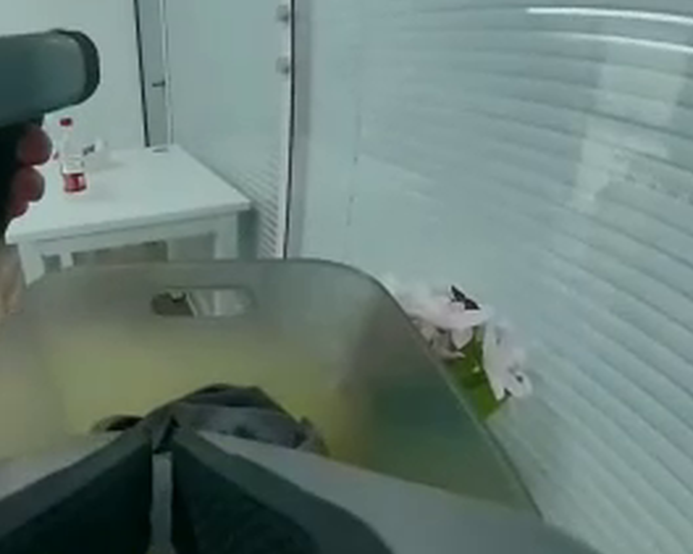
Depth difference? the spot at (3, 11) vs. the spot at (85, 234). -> 27.0 inches
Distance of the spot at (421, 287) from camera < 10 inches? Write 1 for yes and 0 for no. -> 0
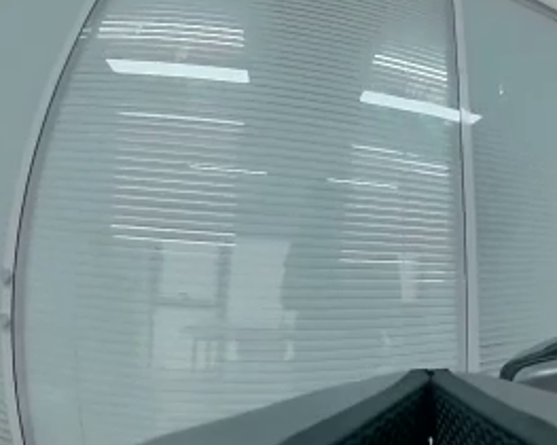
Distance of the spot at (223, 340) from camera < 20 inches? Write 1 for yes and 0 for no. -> 0
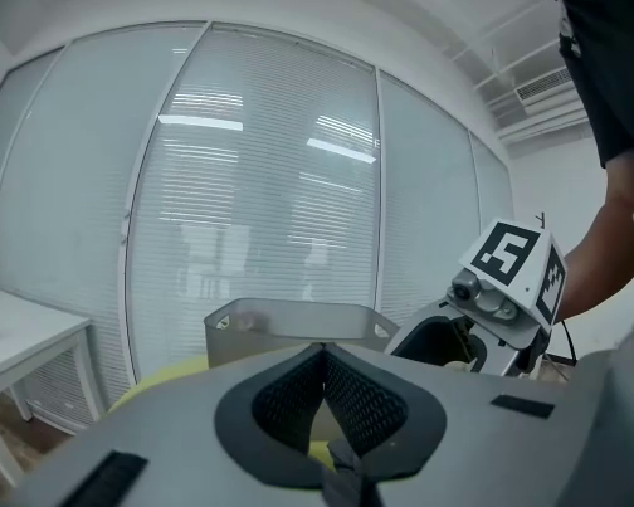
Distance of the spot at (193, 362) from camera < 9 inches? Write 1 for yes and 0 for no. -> 0
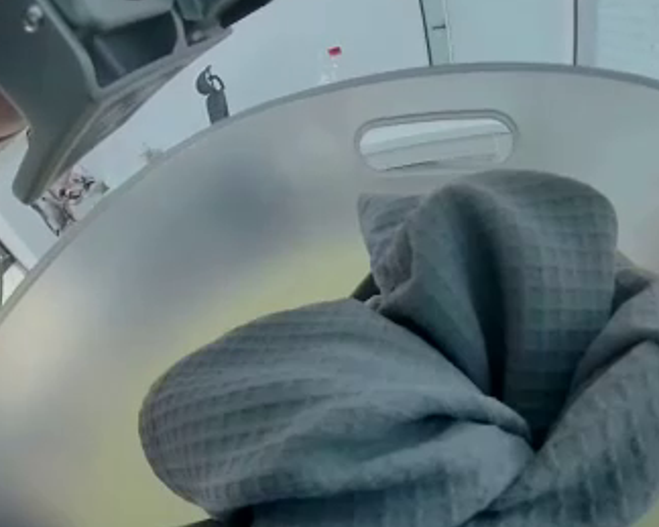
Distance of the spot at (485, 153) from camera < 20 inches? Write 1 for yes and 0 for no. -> 0
